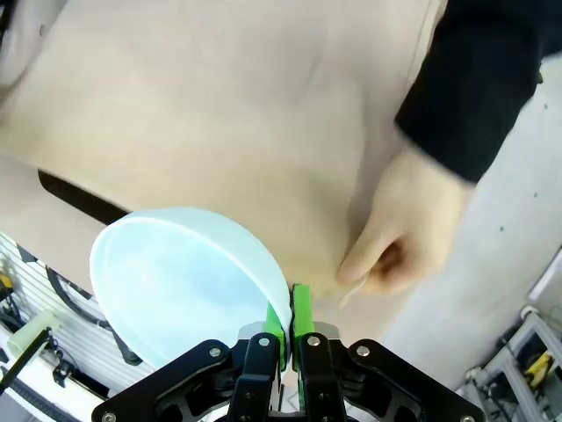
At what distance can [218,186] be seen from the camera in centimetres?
32.7

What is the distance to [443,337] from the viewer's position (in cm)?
142.9

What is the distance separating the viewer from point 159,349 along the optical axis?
0.536 ft

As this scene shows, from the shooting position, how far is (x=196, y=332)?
6.61 inches

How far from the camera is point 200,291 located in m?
0.160

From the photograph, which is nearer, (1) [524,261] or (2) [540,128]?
(2) [540,128]

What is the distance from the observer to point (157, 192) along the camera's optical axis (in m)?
0.335

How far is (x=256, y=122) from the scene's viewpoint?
0.301 meters

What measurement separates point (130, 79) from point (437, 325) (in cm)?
159.9

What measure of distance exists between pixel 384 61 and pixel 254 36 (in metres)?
0.124

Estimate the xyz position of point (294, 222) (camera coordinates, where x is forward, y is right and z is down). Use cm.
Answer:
(33.3, 1.0, 0.5)

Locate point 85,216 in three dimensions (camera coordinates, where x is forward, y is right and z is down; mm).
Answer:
(372, -268, -2)

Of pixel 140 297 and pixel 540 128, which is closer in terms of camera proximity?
pixel 140 297

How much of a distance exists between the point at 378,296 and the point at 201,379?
31.5cm

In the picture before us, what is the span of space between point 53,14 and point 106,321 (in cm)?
63.6

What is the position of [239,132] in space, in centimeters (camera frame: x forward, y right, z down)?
(30.7, -4.5, -8.5)

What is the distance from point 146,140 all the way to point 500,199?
52.75 inches

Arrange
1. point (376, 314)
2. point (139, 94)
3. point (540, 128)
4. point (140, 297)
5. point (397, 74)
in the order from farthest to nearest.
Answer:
1. point (540, 128)
2. point (376, 314)
3. point (139, 94)
4. point (397, 74)
5. point (140, 297)

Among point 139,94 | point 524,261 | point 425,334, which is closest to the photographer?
point 139,94

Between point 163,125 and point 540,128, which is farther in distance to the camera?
point 540,128

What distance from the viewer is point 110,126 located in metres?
0.315

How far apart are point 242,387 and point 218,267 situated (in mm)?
75

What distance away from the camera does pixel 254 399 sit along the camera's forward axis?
7.7 centimetres
